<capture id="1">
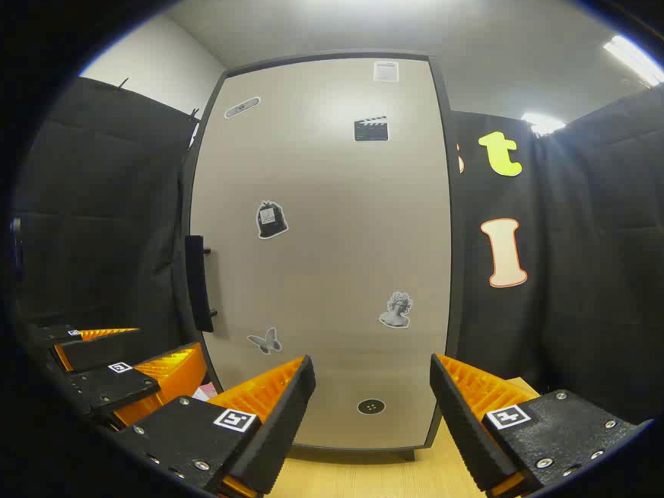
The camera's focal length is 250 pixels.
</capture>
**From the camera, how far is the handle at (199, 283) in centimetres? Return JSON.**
{"result_cm": 29.3}

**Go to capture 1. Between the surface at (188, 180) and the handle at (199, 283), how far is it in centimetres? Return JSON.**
{"result_cm": 18.4}

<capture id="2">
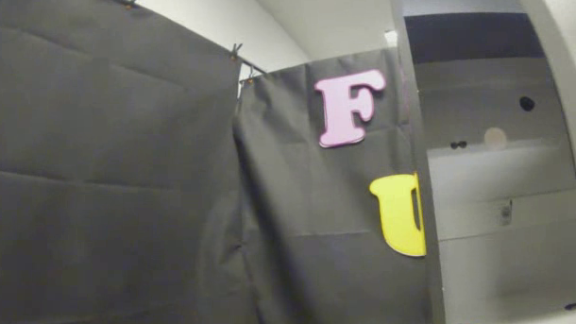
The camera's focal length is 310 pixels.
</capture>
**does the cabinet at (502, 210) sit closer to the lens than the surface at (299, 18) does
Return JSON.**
{"result": true}

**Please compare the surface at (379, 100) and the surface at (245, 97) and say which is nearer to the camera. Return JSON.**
{"result": "surface at (379, 100)"}

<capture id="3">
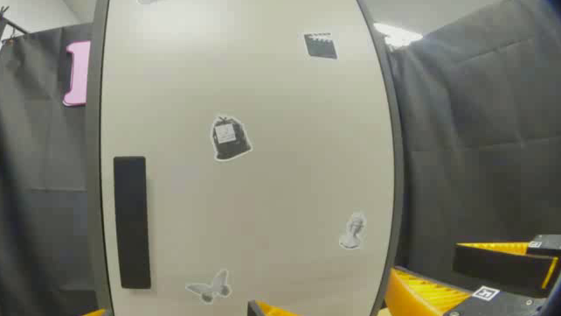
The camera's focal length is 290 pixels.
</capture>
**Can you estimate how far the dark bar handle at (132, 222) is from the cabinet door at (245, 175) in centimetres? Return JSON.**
{"result_cm": 12.4}

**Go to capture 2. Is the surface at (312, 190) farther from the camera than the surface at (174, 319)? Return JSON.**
{"result": true}

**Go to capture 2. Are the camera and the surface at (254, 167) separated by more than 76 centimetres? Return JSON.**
{"result": true}

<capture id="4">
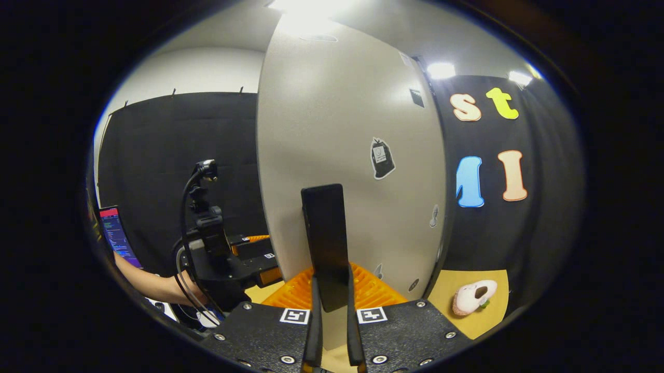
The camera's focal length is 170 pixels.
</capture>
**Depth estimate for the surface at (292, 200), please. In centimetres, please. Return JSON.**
{"result_cm": 11.6}

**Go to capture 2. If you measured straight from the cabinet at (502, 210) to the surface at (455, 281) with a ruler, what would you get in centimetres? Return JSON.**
{"result_cm": 21.4}

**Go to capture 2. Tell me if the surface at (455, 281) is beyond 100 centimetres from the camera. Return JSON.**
{"result": false}

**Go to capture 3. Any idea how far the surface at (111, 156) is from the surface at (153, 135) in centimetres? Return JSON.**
{"result_cm": 5.0}

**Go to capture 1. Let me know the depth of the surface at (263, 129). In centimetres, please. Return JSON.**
{"result_cm": 30.6}

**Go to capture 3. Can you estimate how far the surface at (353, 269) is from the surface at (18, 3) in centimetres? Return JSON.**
{"result_cm": 264.6}

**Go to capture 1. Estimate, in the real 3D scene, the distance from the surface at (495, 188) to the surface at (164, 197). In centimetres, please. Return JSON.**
{"result_cm": 158.1}

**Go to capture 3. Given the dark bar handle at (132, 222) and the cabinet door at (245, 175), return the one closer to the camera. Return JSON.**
{"result": "dark bar handle"}

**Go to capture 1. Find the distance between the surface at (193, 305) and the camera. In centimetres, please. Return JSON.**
{"result_cm": 29.4}

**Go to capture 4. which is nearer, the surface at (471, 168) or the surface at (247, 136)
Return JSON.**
{"result": "surface at (247, 136)"}

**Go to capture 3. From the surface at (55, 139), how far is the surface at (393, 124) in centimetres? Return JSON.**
{"result_cm": 104.2}

